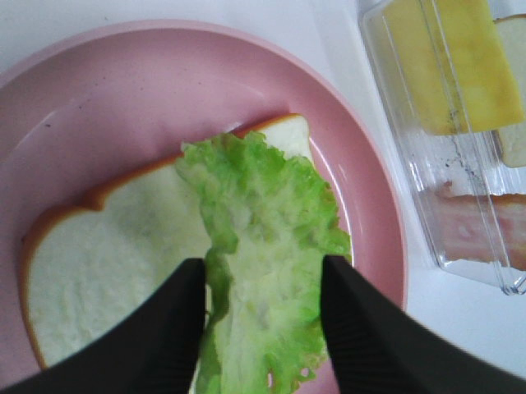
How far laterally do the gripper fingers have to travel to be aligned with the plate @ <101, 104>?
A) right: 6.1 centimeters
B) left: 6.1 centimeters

B

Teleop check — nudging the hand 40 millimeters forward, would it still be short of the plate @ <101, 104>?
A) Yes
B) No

A

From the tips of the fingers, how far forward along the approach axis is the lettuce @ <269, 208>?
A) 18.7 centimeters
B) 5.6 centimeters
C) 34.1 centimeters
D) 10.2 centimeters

B

